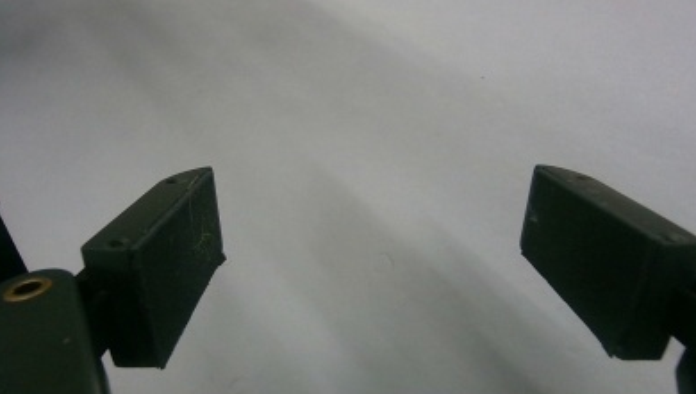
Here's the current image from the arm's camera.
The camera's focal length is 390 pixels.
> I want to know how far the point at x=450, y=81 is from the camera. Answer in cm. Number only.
16.6
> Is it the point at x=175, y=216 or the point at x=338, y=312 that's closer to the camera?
point at x=175, y=216
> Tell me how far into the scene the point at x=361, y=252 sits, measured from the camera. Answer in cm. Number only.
13.7
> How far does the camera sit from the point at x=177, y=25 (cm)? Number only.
21.5
